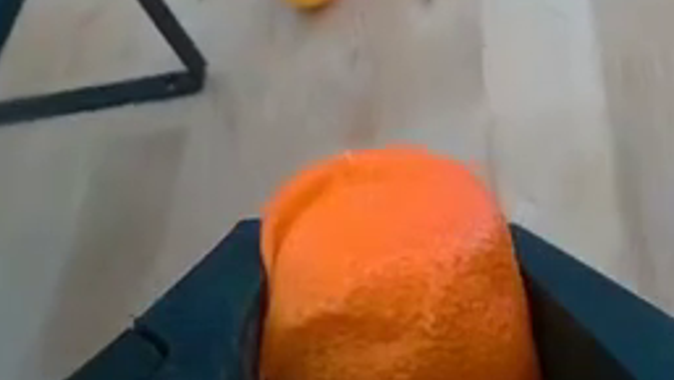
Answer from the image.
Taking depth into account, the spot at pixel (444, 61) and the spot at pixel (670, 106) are 0.099 meters apart.
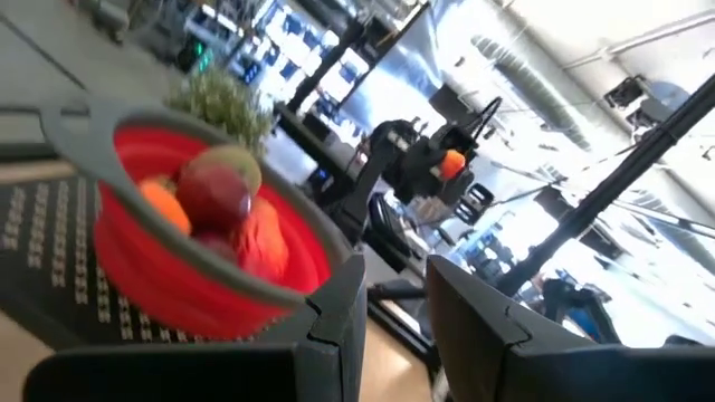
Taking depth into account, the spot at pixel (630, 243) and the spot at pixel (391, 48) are 4.815 meters apart.
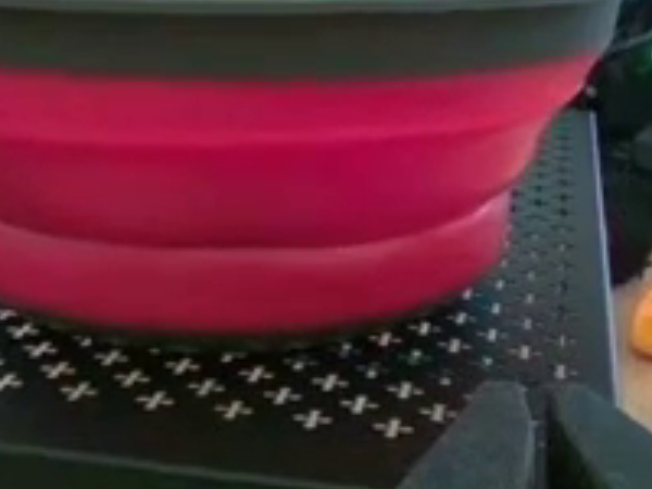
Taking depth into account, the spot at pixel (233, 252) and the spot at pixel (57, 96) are 0.047 meters apart.
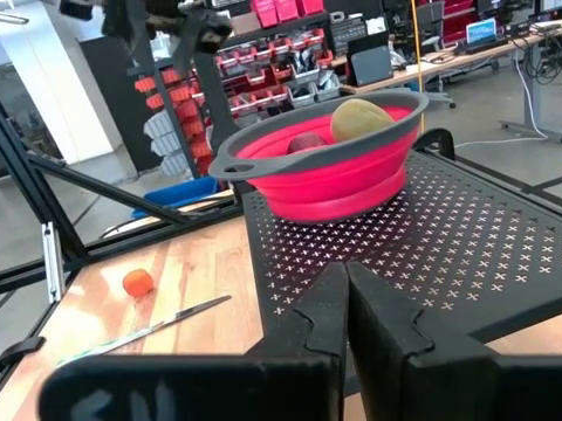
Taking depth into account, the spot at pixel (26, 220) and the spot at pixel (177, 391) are 4.625 meters apart.
